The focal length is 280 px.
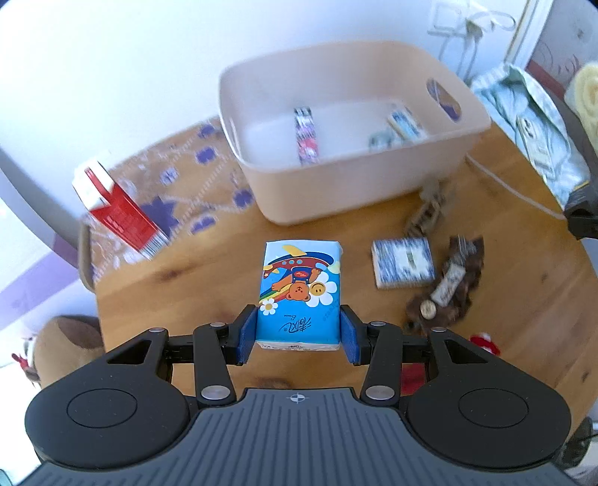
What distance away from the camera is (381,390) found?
0.203ft

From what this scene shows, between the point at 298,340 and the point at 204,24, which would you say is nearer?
the point at 298,340

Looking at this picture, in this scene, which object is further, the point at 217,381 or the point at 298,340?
the point at 298,340

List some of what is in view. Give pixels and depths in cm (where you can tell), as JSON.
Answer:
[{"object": "wooden table", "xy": [209, 269]}, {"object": "beige plastic bin", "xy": [347, 123], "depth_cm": 41.1}, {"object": "blue-white card box", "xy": [404, 261]}, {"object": "small blue-white box", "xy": [405, 123]}, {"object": "blue tissue pack", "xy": [299, 288], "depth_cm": 13.8}, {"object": "patterned bar", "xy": [307, 135]}]

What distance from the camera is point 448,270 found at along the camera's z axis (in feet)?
0.897

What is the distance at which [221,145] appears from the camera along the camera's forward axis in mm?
418

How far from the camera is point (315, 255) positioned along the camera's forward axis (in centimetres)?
14.6

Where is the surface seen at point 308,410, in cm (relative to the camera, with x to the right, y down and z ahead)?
(0.2, 3.7, 5.6)

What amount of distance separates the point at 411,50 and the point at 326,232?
328mm

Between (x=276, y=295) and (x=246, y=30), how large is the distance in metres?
0.398

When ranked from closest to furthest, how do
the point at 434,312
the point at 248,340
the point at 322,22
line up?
the point at 248,340 < the point at 434,312 < the point at 322,22

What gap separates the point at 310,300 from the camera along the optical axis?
13.4 centimetres

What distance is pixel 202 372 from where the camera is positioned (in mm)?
69

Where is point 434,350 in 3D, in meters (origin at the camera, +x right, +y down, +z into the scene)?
(0.043, 0.033, 0.078)

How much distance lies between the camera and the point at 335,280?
0.455 ft

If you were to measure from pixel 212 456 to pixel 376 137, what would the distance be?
0.460 m

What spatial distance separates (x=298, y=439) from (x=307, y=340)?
7.7 centimetres

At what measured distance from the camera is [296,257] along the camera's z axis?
0.146 metres
